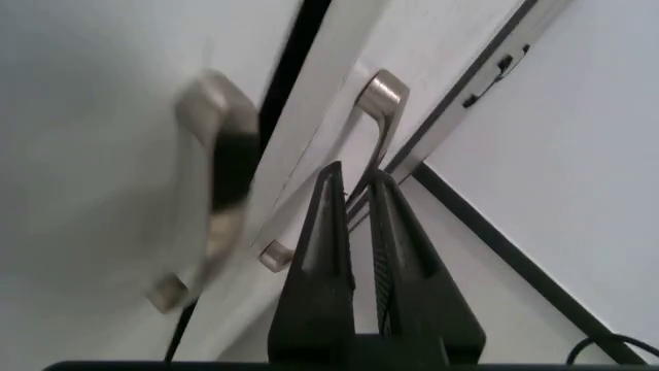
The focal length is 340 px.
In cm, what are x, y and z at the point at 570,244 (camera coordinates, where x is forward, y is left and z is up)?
(83.0, -61.3, -13.9)

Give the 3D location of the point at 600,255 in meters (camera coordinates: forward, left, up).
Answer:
(0.805, -0.669, -0.161)

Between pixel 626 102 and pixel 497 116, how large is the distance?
0.251m

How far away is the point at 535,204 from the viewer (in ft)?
2.752

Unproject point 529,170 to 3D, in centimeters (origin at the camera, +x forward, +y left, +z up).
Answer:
(81.7, -49.9, 4.6)

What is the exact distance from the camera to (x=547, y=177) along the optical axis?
0.811 metres

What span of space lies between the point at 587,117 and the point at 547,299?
480 mm

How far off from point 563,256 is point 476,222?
22.2 cm

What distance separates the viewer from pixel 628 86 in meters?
0.695

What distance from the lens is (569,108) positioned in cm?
74.8

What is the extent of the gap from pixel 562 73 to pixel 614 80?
111mm

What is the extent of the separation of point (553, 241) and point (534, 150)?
9.78 inches

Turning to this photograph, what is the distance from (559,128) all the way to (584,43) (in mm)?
180

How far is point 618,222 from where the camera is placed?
0.767 meters

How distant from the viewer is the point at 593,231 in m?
0.799

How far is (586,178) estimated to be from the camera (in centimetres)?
76.5

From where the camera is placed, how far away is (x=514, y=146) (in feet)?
2.632

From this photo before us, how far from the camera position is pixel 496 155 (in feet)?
2.699
